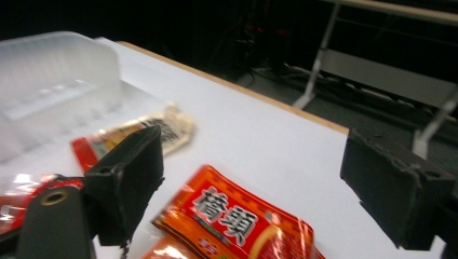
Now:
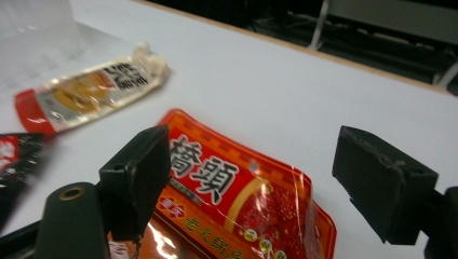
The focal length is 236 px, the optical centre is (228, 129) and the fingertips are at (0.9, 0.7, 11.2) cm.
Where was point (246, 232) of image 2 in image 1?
out of view
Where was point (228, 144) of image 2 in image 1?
[248, 196]
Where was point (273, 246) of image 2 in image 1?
out of view
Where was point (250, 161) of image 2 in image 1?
[266, 211]
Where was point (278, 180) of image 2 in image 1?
[288, 228]
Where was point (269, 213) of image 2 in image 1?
[282, 254]
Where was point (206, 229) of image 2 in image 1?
out of view
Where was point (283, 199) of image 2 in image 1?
[293, 243]
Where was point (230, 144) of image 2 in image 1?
[250, 196]
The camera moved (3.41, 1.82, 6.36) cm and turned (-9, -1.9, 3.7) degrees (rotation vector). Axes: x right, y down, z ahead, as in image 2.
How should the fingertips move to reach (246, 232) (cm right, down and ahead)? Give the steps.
Same point in image 1: out of view, so can't triangulate
Depth ≈ 15.4 cm
Right of the camera = (x − centre x) × depth / focal length = (246 − 228) × 15.4 / 236 = 1.2 cm
Down from the camera = (y − centre y) × depth / focal length = (232 − 129) × 15.4 / 236 = 6.7 cm
Offset = (right, down, depth) − fingertips = (1.2, 6.7, 15.4) − (0.9, 0.7, 11.2) = (0.3, 6.0, 4.2) cm
Between the fingers? no
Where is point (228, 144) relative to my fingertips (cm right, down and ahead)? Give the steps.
Same point in image 1: (248, 196)
Lens distortion: small
Without the rotation = (248, 196) rotated by (9, 1.9, -3.7) degrees = (258, 156)
Disparity in x = 258 − 228 = 30 px
Pixels from centre = 258 − 228 = 30 px
Depth = (focal length × move right − pixels from centre × move ahead) / disparity = (236 × 3.41 − 30 × 6.36) / 30 = (804.76 − 190.8) / 30 = 613.96 / 30 = 20.5 cm
Right of the camera = (x − centre x) × depth / focal length = (228 − 228) × 20.5 / 236 = 0.0 cm
Down from the camera = (y − centre y) × depth / focal length = (144 − 129) × 20.5 / 236 = 1.3 cm
Offset = (right, down, depth) − fingertips = (0.0, 1.3, 20.5) − (0.9, 0.7, 11.2) = (-0.9, 0.6, 9.3) cm
Between the fingers? no
